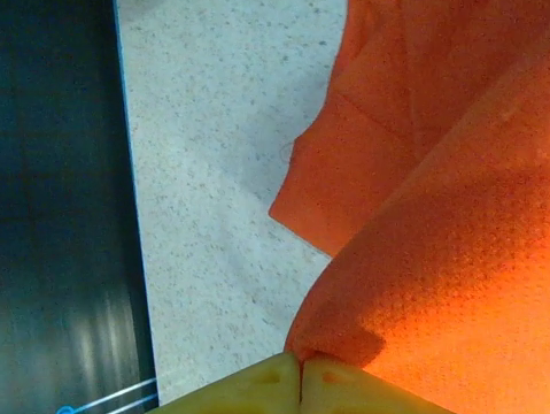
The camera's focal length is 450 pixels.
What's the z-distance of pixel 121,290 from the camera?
47.4 cm.

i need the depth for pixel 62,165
43.5 cm.

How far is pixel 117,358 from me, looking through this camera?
47.0 cm.

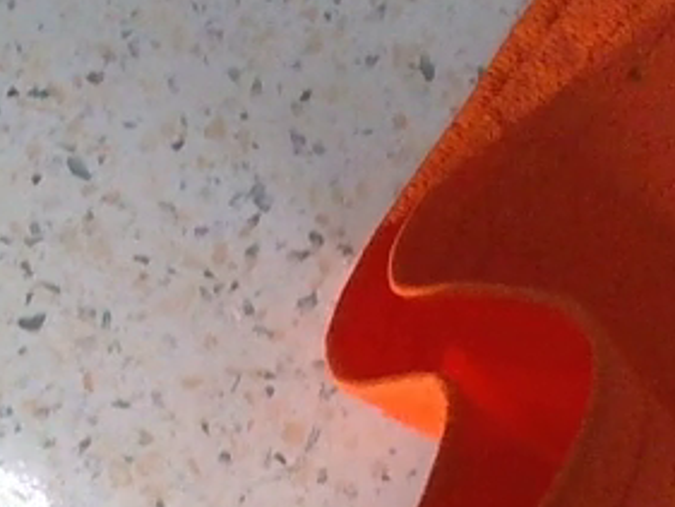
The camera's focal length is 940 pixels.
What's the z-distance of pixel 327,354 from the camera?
14.8 cm.

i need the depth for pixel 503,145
14.4 cm.

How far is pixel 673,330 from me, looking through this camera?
14.7 cm.

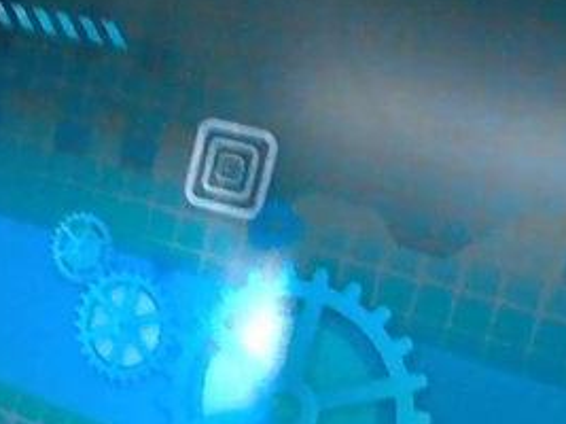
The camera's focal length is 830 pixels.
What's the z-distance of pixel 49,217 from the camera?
93.9 cm.

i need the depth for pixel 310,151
83.4 cm.

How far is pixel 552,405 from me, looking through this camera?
72.7 cm.

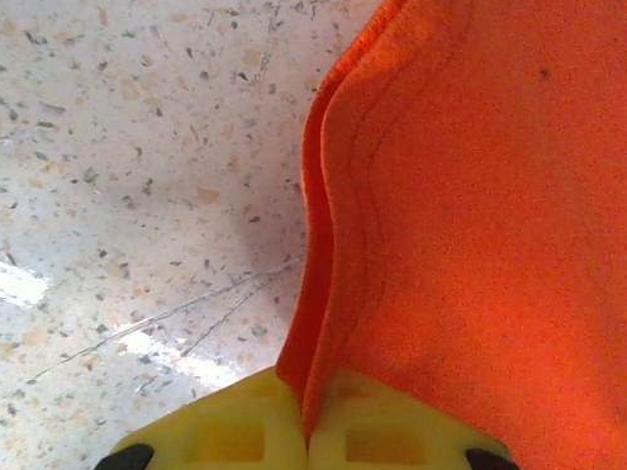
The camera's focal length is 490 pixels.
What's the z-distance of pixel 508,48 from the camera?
12.6 cm.

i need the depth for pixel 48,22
10.5 cm.

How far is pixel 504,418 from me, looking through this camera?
15.3 cm.

